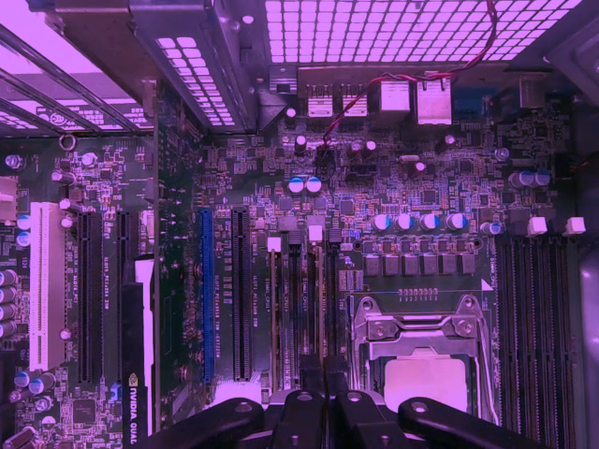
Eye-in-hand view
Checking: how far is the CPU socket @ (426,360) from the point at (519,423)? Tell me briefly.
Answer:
roughly 6.3 cm
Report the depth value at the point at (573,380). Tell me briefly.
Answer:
Roughly 19.9 cm.
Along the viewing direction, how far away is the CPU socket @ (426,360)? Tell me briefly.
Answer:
Depth: 19.4 cm.
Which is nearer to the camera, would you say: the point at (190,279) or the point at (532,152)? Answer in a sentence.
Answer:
It's the point at (190,279).
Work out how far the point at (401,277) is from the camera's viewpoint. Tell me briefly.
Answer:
Maybe 20.3 cm.
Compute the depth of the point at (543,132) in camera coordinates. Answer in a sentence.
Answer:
It's roughly 20.7 cm from the lens.
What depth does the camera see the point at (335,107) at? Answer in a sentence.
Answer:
It's about 19.6 cm away.
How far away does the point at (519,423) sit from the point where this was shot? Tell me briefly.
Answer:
Somewhere near 19.8 cm.
